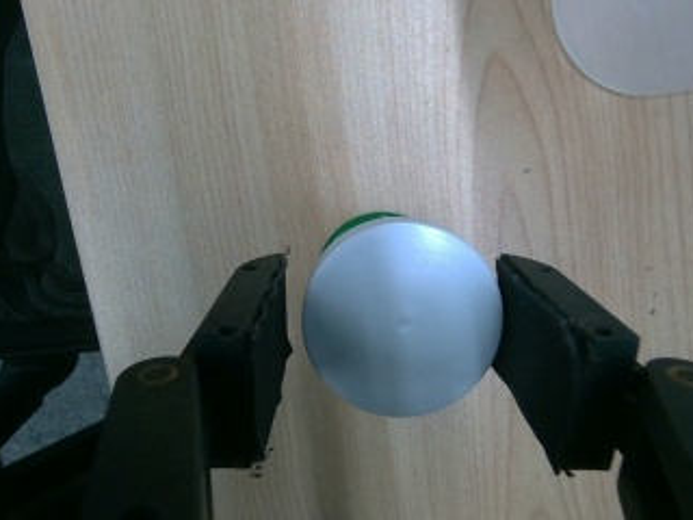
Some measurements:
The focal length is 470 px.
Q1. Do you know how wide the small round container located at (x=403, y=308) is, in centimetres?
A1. 3.7 centimetres

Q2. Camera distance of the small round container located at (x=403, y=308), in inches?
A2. 3.3 inches

